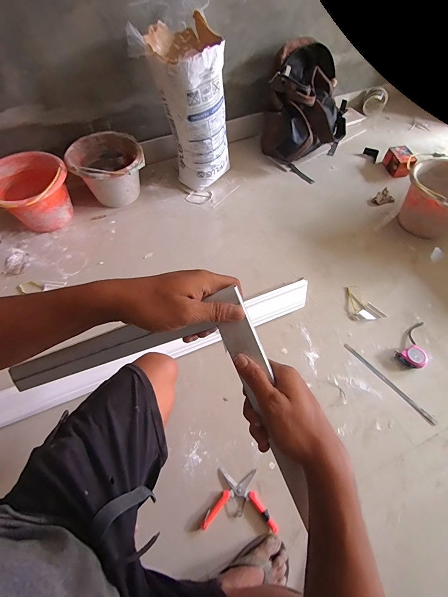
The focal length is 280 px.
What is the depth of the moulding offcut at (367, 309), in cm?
94.0
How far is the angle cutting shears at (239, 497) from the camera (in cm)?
66.8
